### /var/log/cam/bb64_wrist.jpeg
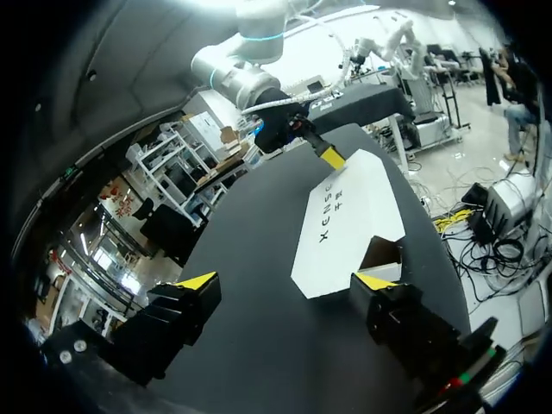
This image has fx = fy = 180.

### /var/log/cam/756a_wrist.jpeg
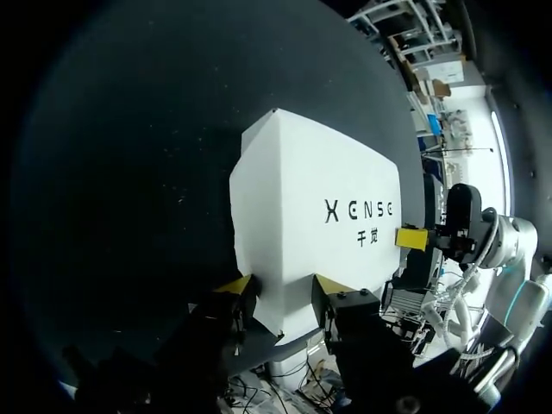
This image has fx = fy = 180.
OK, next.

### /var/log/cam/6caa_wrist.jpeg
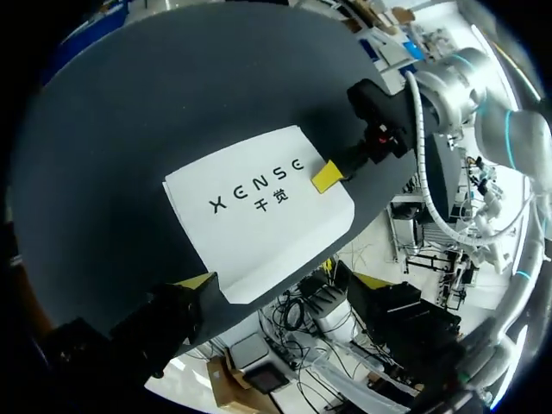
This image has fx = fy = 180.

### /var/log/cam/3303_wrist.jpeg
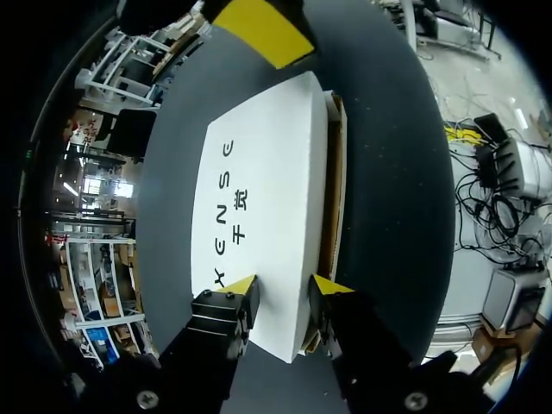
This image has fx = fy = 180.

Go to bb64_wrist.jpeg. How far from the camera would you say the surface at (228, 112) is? About 13.8ft
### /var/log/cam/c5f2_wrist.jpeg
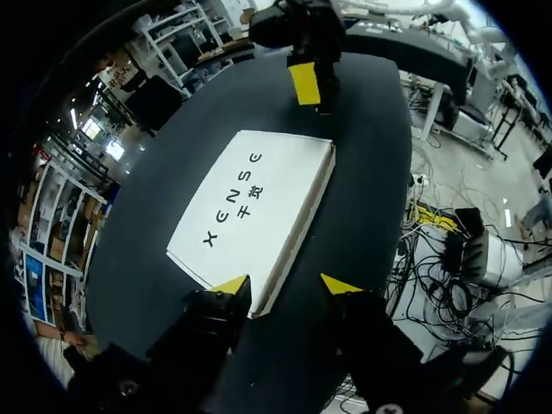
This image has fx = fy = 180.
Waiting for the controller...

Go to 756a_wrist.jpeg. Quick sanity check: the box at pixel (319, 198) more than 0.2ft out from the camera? Yes
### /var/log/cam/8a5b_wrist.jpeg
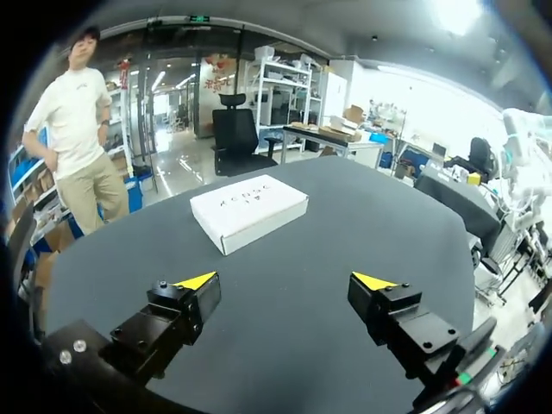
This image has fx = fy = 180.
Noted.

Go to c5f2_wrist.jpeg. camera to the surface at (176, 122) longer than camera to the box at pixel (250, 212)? Yes
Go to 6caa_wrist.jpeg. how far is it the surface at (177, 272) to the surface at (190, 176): About 0.5ft
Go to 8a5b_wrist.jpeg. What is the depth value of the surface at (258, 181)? About 1.4ft
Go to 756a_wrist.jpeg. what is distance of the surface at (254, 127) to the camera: About 0.4ft
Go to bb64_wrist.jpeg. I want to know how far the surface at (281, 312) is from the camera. About 0.8ft
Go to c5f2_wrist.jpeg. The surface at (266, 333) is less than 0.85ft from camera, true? Yes
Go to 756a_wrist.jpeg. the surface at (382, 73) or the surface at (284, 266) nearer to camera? The surface at (284, 266)
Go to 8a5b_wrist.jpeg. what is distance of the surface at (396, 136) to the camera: About 11.1ft
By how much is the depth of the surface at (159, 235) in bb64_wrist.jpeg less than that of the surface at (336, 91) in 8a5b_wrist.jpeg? 5.7ft
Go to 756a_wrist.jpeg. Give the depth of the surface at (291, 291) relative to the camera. About 0.3ft
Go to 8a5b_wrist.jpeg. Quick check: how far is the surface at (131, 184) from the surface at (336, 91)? About 13.5ft
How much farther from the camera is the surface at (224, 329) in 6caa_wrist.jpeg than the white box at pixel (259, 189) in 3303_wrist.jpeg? 0.4ft
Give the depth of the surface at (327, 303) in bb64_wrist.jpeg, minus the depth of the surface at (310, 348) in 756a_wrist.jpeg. -3.5ft
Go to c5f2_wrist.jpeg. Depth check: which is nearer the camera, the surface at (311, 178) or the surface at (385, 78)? The surface at (311, 178)
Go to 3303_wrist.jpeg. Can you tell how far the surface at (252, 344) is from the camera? About 0.6ft
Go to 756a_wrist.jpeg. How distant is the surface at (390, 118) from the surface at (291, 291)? About 1.4ft
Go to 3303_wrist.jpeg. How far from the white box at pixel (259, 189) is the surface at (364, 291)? About 0.4ft
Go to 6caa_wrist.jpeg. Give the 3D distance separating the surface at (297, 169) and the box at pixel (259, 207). About 0.2ft
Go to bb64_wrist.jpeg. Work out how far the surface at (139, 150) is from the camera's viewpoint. About 7.0ft
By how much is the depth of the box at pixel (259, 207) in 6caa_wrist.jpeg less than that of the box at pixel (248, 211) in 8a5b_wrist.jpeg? 0.5ft
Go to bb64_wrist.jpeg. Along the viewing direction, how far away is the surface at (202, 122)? About 11.3ft
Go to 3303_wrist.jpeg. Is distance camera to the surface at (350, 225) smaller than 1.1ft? Yes
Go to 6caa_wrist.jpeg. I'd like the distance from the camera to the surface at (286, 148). About 0.7ft
